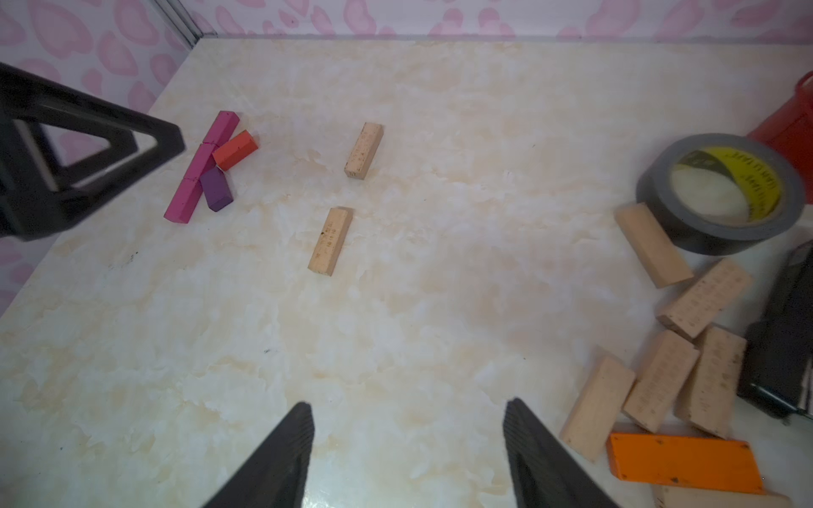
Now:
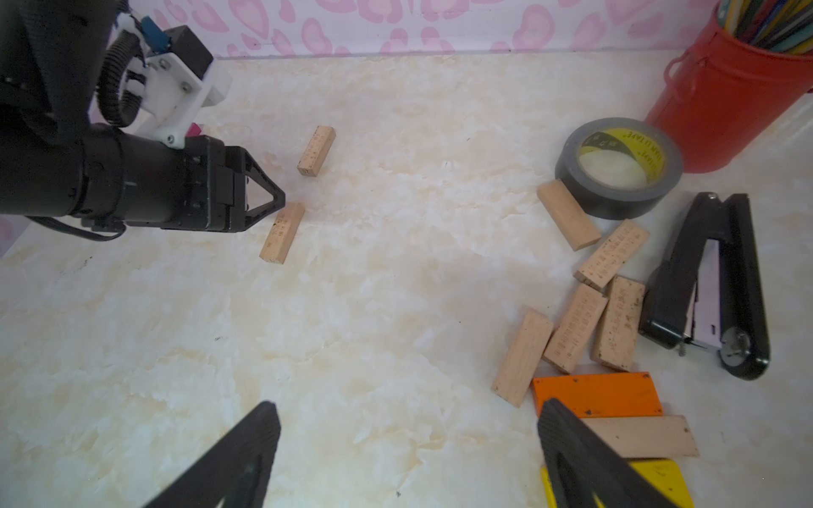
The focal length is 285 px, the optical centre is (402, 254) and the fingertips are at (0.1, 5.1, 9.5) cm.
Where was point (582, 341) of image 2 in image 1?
[668, 398]
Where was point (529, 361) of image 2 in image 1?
[606, 413]
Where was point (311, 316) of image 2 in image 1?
[363, 336]
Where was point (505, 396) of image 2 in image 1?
[579, 449]
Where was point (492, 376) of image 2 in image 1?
[561, 422]
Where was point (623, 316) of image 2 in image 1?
[718, 373]
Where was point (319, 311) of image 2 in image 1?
[371, 332]
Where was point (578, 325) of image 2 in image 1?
[664, 378]
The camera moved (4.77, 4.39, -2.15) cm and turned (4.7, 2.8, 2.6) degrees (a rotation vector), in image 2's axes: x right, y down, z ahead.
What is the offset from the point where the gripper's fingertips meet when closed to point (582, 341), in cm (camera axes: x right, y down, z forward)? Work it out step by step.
Match in image 1: (668, 398)
Lens distortion: small
With the camera's turn undone = (668, 398) rotated by (-4.7, -2.8, -2.6) degrees = (660, 409)
Disparity in x = 660 - 582 = 78 px
Pixels from centre = 660 - 402 = 258 px
Depth = (focal length * move right - pixels from centre * move ahead) / disparity = (285 * 4.77 - 258 * (-2.15)) / 78 = (1359.45 - (-554.7)) / 78 = 1914.15 / 78 = 24.5 cm
Right of the camera: about 15.4 cm
Down from the camera: about 7.0 cm
Offset = (right, down, depth) - fingertips = (15.4, 7.0, 24.5) - (0.1, 5.1, 9.5) = (15.3, 1.9, 15.0) cm
If I closed now, would that point be between the fingertips? no
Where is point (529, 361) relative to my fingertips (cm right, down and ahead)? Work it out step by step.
Match in image 1: (606, 413)
Lens distortion: small
With the camera's turn undone = (606, 413) rotated by (-4.7, -2.8, -2.6) degrees = (602, 429)
Disparity in x = 602 - 529 = 73 px
Pixels from centre = 602 - 402 = 200 px
Depth = (focal length * move right - pixels from centre * move ahead) / disparity = (285 * 4.77 - 200 * (-2.15)) / 73 = (1359.45 - (-430)) / 73 = 1789.45 / 73 = 24.5 cm
Right of the camera: about 10.9 cm
Down from the camera: about 8.6 cm
Offset = (right, down, depth) - fingertips = (10.9, 8.6, 24.5) - (0.1, 5.1, 9.5) = (10.8, 3.5, 15.0) cm
If I closed now, would that point be between the fingertips? no
